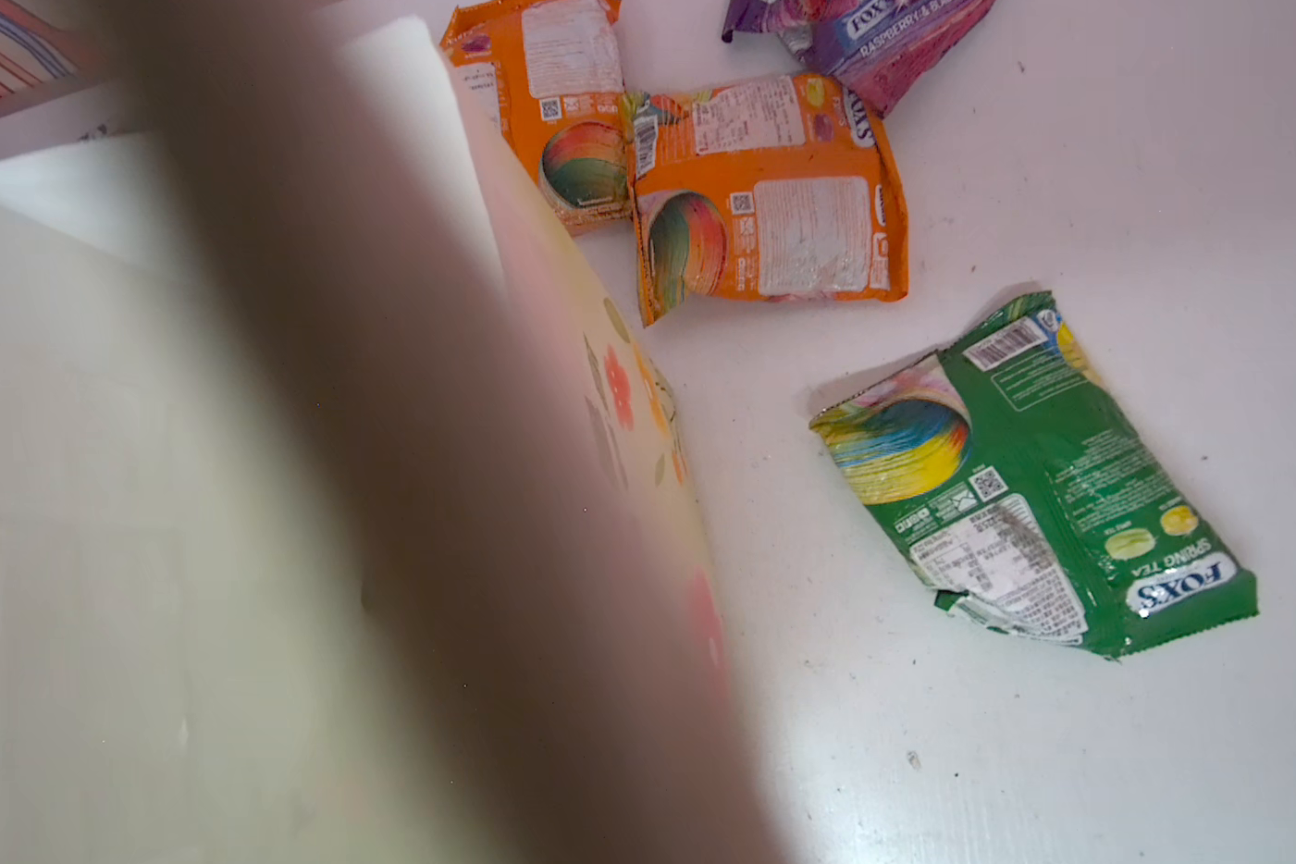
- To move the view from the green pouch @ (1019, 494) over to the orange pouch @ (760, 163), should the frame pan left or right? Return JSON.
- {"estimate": "left"}
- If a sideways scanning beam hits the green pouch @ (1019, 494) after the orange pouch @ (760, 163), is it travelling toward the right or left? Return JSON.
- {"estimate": "right"}
